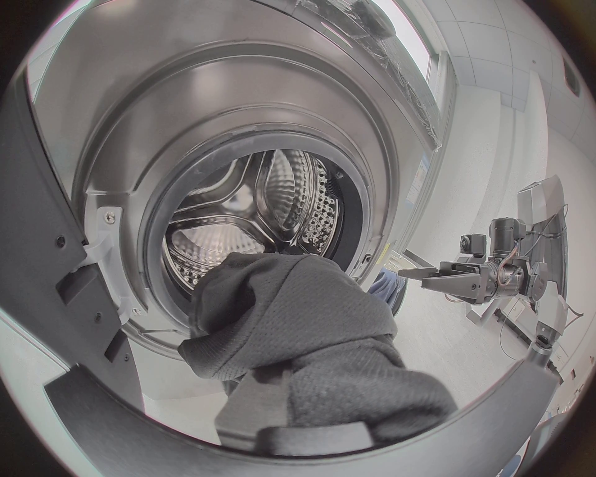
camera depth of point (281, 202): 0.491 m
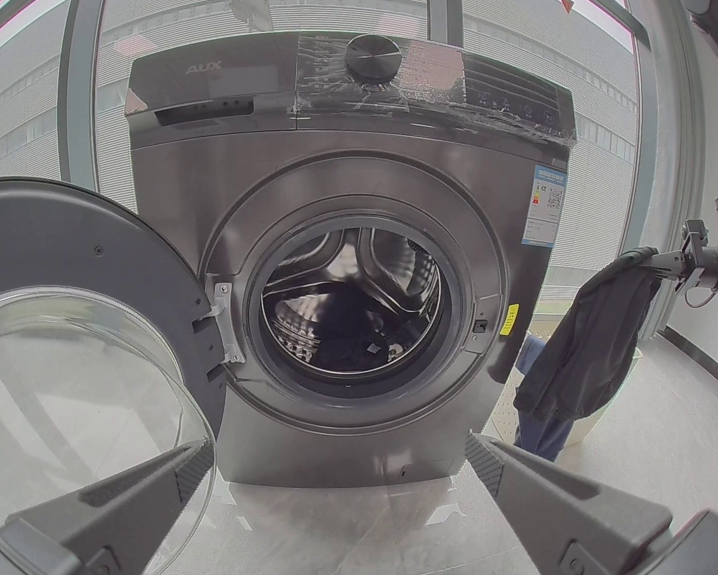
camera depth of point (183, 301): 0.255 m
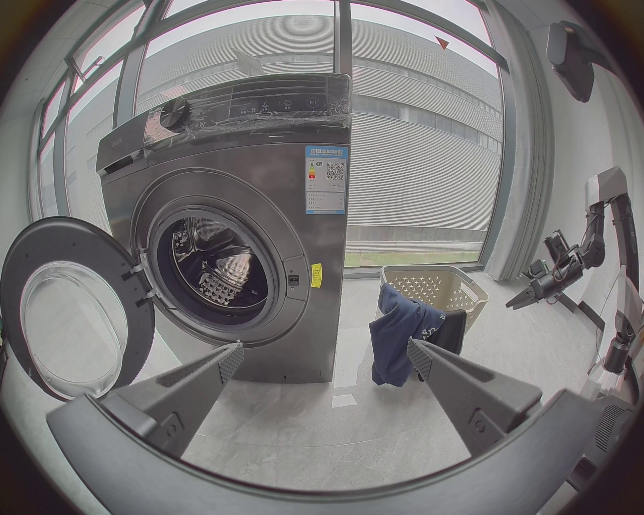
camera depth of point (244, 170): 0.246 m
